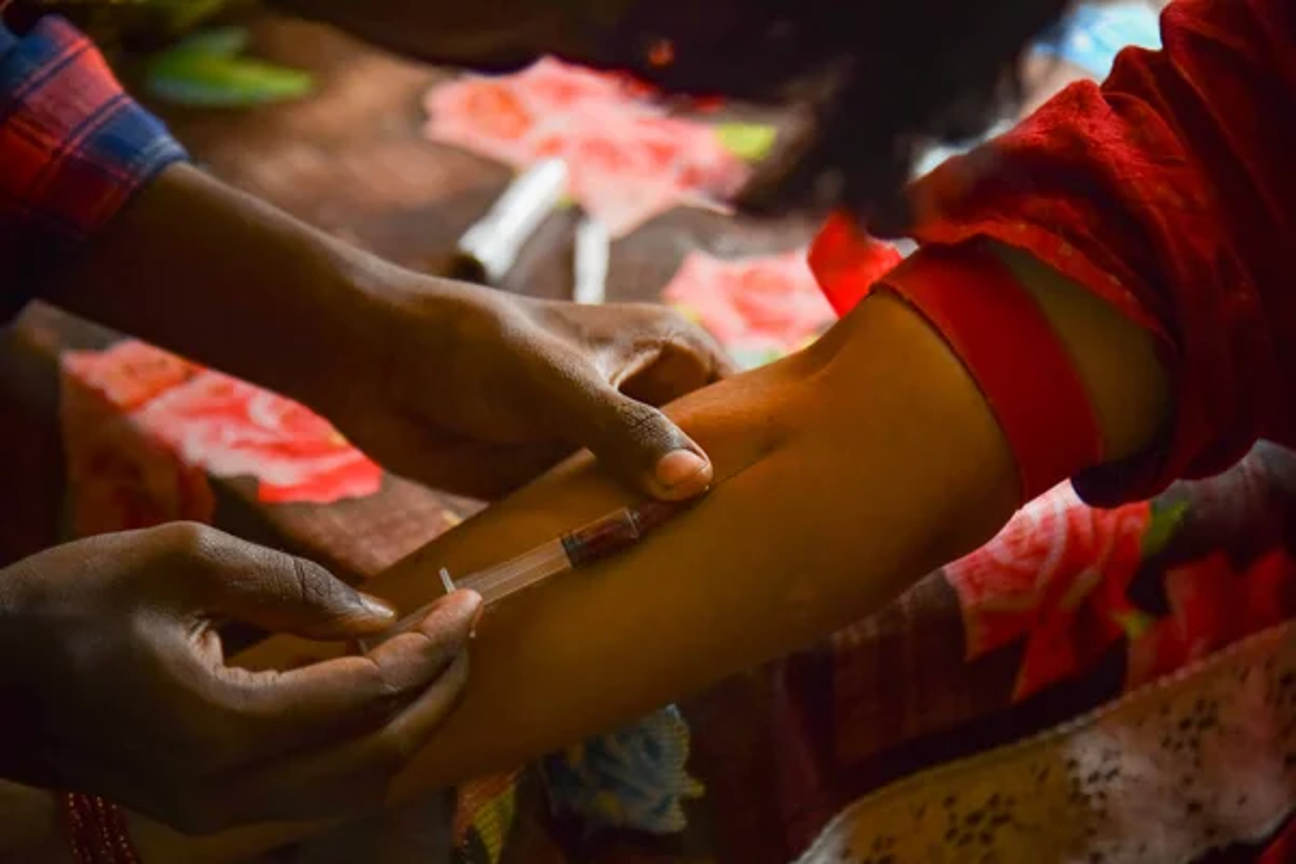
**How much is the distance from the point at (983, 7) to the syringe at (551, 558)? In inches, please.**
7.5 inches

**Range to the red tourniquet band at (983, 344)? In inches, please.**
21.2 inches

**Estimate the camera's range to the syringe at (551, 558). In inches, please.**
22.0 inches

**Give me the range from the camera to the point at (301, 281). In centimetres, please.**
64.0 centimetres

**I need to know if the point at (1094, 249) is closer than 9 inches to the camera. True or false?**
False

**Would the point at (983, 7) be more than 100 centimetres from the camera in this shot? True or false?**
False

